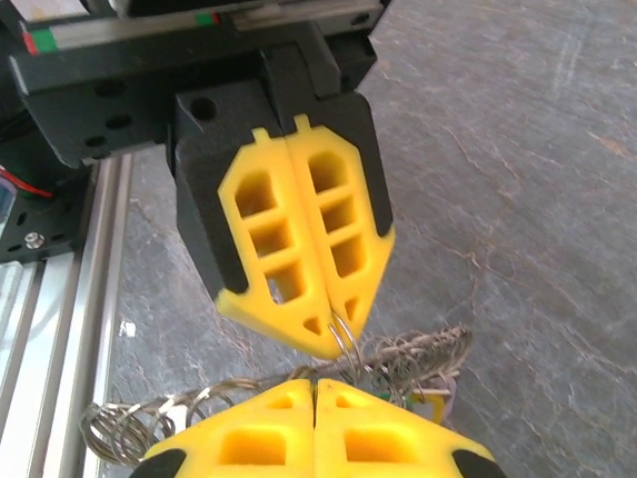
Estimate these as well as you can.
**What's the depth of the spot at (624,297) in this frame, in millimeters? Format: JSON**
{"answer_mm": 255}

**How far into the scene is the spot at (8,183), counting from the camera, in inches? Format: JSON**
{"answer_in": 16.5}

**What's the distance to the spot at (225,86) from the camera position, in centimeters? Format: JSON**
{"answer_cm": 10.7}

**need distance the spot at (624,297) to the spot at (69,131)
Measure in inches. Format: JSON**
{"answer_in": 11.4}

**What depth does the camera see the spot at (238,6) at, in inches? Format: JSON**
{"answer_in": 3.9}

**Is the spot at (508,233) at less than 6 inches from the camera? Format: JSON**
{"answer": false}

